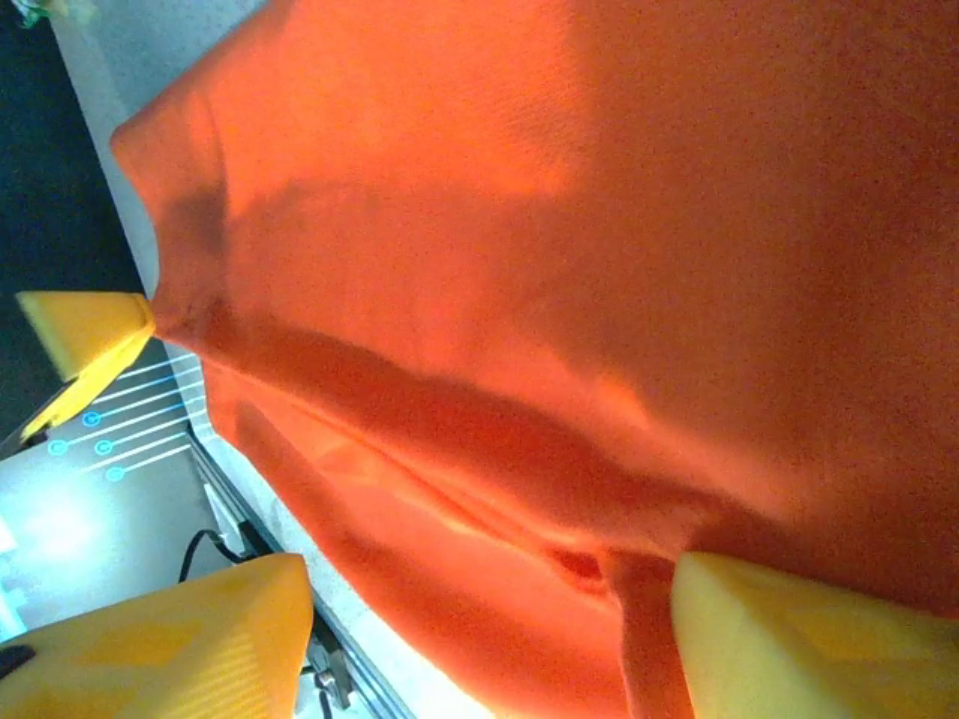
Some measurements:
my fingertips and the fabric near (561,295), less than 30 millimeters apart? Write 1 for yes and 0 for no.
0
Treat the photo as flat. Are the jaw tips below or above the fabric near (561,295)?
below
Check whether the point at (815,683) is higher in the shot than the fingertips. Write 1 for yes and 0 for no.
0
